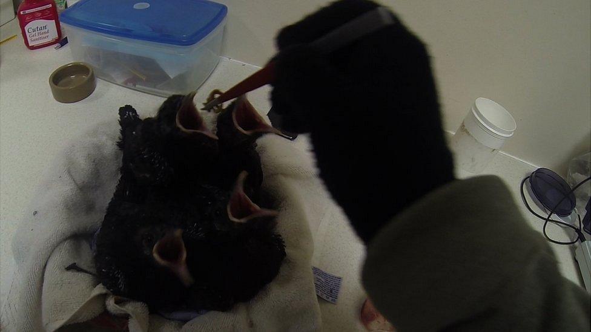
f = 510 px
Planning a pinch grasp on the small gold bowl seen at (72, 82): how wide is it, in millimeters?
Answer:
81
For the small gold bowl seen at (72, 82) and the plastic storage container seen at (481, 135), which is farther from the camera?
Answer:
small gold bowl
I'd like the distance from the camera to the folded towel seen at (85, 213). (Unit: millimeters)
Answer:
697
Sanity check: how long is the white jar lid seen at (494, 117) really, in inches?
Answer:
3.0
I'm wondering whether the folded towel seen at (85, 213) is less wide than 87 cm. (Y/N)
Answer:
Y.
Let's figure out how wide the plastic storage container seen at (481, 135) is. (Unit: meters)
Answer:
0.072
